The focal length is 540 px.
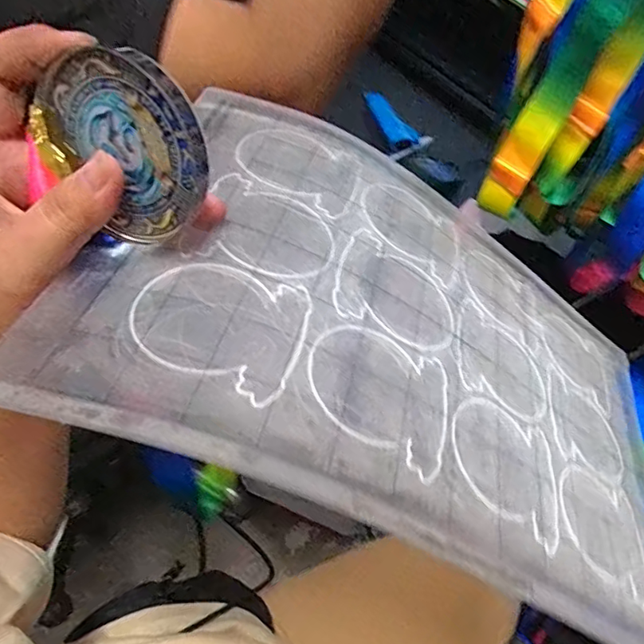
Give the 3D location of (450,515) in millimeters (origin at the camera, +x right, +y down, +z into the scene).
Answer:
(48, 72, 192)

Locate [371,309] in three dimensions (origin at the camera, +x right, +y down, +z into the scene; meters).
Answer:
(0.022, -0.005, 0.238)

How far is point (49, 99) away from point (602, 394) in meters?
0.32

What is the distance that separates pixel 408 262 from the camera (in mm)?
274

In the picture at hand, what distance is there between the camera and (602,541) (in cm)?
23.8

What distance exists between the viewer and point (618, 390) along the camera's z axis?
0.34 meters

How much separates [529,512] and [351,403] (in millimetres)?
92

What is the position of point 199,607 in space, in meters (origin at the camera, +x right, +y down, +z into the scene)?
(-0.110, 0.258, 0.471)

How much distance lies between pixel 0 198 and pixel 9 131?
0.089 feet

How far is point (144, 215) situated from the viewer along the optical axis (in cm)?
22.2

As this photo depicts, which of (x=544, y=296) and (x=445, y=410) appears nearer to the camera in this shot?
(x=445, y=410)

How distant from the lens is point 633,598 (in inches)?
8.92

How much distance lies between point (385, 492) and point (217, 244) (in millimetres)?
123

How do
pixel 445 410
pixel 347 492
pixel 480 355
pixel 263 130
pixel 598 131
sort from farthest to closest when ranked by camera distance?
pixel 598 131
pixel 263 130
pixel 480 355
pixel 445 410
pixel 347 492

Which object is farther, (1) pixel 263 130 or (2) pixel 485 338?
(1) pixel 263 130

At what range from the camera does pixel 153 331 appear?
19.9 cm

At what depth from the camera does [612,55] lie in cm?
37.8

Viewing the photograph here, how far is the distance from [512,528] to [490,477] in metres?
0.02

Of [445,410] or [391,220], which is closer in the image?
[445,410]

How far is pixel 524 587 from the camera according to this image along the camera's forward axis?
19.1cm

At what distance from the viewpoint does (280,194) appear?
26.6cm

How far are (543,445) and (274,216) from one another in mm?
168

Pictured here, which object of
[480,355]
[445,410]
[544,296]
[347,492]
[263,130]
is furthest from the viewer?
[544,296]
